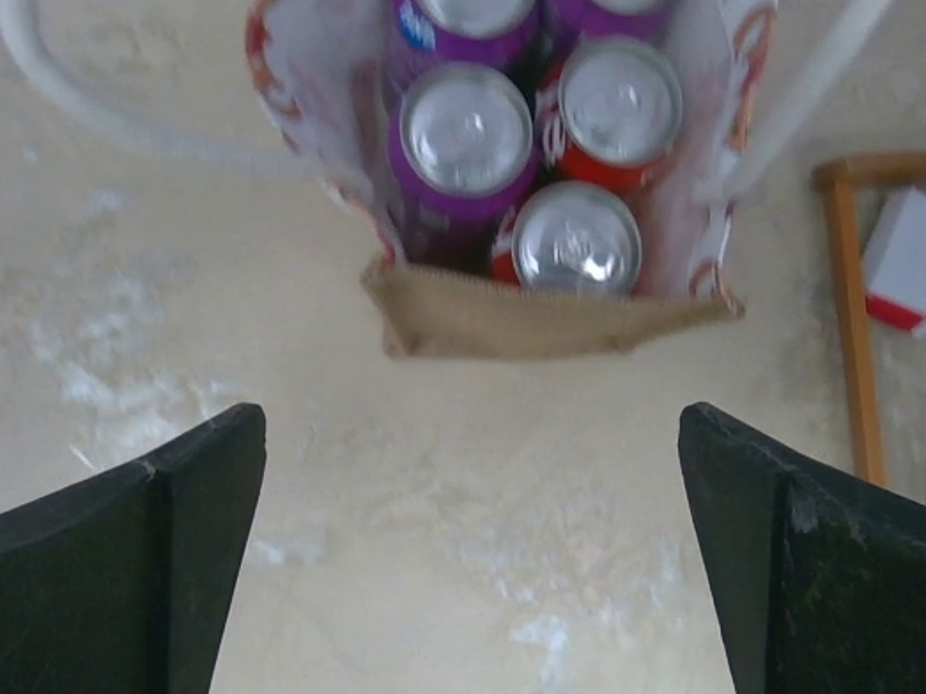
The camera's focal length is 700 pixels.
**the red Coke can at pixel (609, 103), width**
6 cm

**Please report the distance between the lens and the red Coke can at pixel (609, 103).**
29 cm

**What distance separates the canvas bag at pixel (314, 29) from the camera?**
30 cm

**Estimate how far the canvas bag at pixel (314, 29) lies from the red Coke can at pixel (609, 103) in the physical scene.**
13 cm

